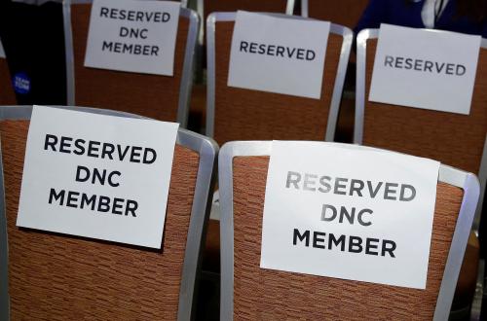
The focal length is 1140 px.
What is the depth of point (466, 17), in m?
3.581
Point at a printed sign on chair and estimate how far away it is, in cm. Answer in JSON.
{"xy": [96, 176], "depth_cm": 215.5}
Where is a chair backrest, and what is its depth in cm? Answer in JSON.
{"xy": [271, 106], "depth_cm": 322.1}
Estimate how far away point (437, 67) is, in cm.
302.2
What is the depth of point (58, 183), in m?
2.187
